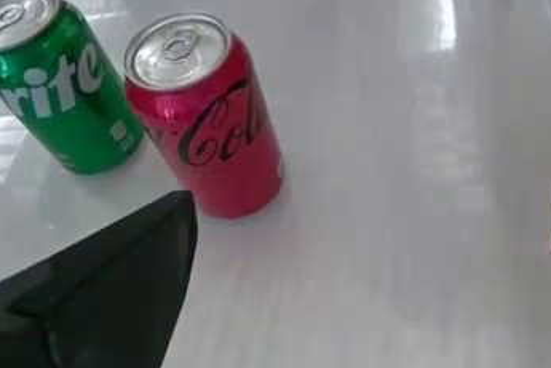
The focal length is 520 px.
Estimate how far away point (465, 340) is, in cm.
27.3
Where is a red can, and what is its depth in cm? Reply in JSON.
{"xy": [194, 93], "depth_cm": 24.3}
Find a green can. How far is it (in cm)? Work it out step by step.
Position in the image: (37, 60)
Edge pixels: (16, 114), (96, 38)
Span in the image = sqrt((96 - 16)**2 + (114 - 38)**2) = 110 px
Real span ~ 6.4 cm
Depth = focal length * real span / span in the image = 520 * 6.4 / 110 = 30.3 cm
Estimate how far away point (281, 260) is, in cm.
31.4
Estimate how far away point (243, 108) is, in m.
0.264
